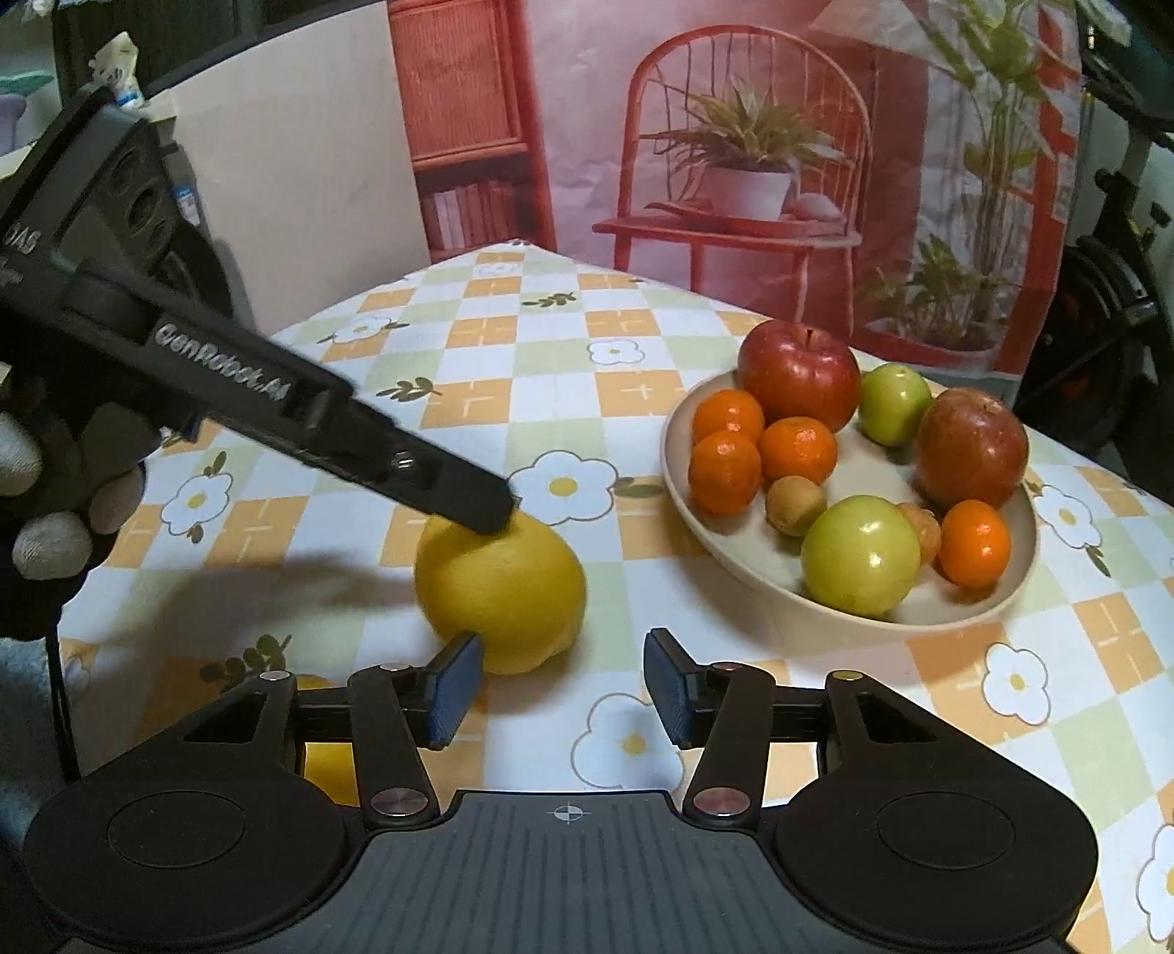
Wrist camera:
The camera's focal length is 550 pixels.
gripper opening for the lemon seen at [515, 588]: 5 cm
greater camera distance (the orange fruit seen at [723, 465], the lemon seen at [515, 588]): the orange fruit
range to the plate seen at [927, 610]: 18 cm
